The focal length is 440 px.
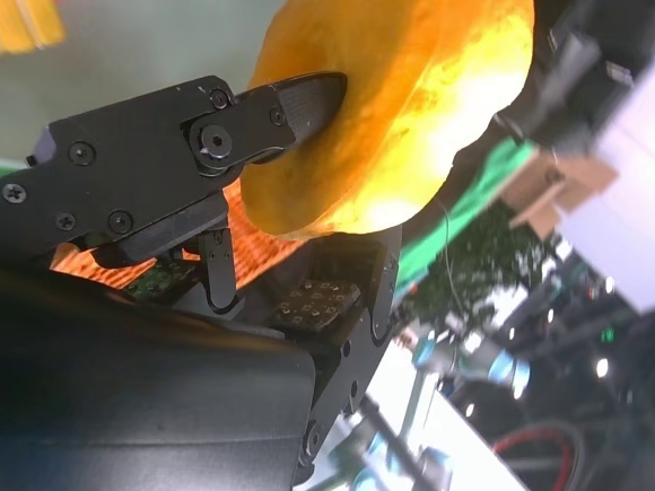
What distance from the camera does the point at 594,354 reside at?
5.05 m

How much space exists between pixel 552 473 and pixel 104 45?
5.28m

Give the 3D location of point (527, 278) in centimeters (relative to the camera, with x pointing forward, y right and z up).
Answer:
(447.8, 203.7, -33.2)

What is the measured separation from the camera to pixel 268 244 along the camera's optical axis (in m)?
0.45

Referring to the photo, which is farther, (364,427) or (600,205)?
(600,205)

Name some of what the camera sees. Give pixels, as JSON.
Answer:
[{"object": "roll", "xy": [390, 94]}]

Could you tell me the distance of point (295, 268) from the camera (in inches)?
35.53

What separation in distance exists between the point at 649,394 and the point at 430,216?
440.4 centimetres

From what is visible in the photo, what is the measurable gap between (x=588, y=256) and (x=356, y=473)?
1971mm

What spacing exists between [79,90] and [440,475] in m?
1.71

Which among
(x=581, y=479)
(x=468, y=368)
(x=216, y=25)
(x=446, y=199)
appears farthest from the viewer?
(x=581, y=479)

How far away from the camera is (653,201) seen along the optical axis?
2.10 m

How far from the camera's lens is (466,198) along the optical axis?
42.86 inches

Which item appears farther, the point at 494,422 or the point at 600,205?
the point at 494,422

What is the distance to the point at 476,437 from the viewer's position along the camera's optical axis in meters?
1.91

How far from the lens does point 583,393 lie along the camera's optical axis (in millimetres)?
5054

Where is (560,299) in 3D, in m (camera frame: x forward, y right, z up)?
(4.997, 2.647, -0.615)

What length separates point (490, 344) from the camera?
1.18 metres
